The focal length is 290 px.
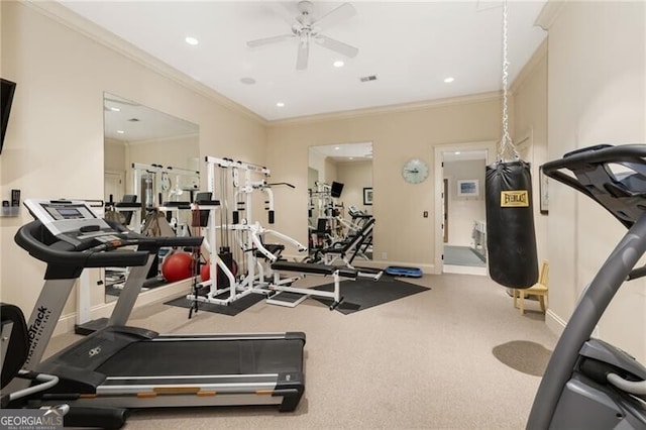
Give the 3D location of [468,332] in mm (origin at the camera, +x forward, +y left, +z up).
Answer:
(2848, -1433, -1156)

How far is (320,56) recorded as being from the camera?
12.1 ft

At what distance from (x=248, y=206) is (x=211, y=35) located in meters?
2.14

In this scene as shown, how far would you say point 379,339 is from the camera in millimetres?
2701

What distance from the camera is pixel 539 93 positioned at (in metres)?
3.68

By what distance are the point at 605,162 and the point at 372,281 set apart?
3.99 meters

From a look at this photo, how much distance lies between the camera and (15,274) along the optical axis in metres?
2.50

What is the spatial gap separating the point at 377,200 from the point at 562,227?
3.31m

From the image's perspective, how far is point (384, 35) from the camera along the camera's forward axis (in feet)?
10.7

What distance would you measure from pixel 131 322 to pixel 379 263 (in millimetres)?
4134

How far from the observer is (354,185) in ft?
28.6

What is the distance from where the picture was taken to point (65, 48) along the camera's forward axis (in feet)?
9.38

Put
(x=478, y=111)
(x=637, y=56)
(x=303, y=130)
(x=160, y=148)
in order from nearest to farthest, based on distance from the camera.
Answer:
(x=637, y=56), (x=160, y=148), (x=478, y=111), (x=303, y=130)

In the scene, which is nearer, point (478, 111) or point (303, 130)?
point (478, 111)

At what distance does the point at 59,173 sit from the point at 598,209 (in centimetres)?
460

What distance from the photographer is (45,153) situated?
269 cm

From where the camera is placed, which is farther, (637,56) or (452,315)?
(452,315)

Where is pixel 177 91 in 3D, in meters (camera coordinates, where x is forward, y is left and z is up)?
(4.17, 2.10, 1.78)

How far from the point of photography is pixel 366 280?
485 centimetres

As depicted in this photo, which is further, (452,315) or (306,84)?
(306,84)

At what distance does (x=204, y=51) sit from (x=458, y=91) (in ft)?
12.9

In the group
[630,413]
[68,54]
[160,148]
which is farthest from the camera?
[160,148]

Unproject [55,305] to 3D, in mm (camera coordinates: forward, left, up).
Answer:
(1666, 1541, -519)
